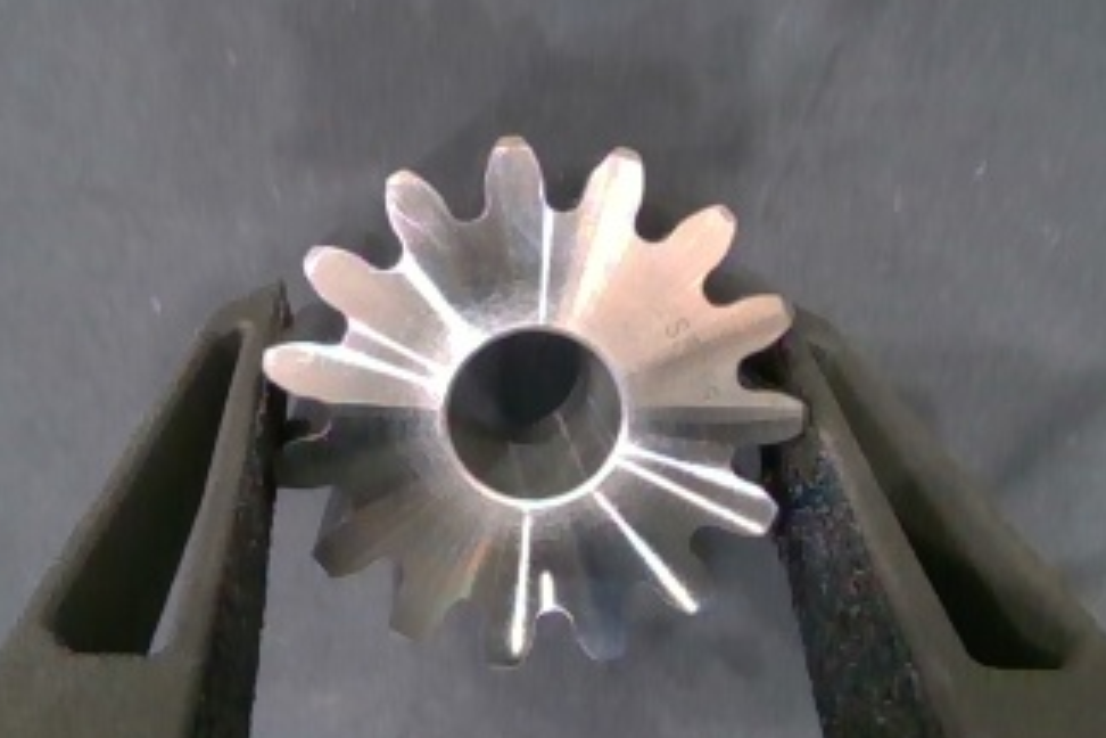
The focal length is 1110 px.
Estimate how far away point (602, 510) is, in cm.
10.8
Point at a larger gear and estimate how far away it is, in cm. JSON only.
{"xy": [602, 432], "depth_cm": 11.4}
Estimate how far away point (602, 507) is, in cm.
10.8
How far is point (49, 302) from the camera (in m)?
0.158
